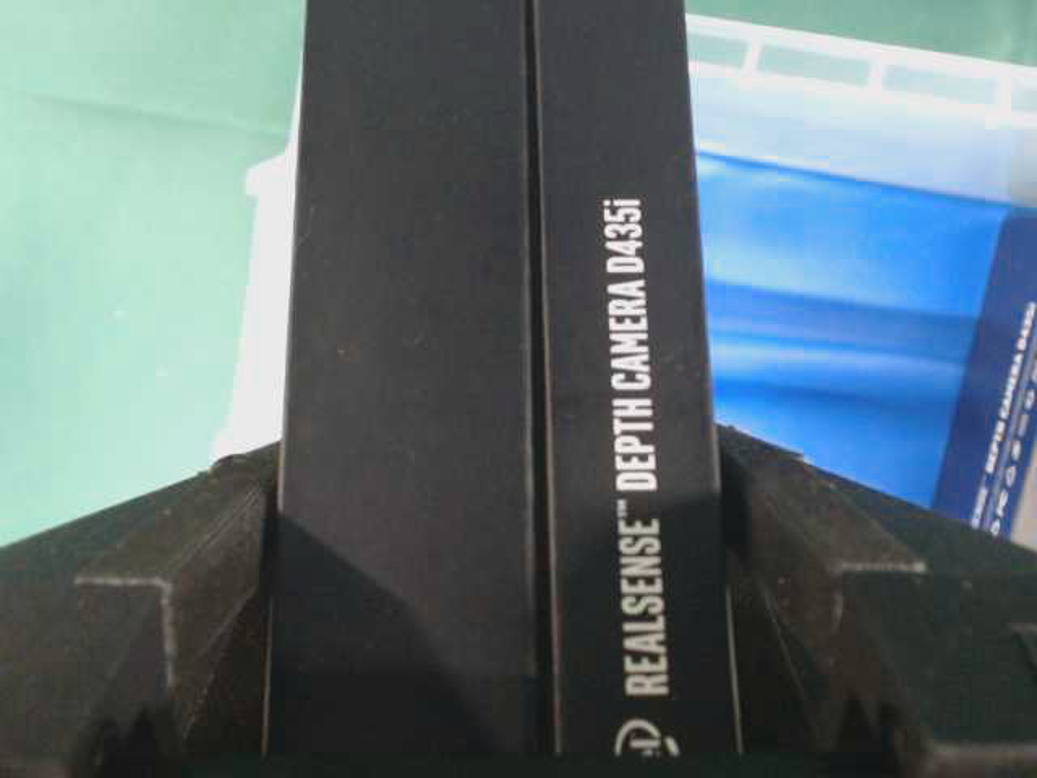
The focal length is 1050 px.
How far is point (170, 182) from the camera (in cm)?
42.5
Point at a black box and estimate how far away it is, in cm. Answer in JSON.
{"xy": [642, 660], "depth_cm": 12.3}
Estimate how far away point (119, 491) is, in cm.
44.6
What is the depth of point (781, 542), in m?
0.120
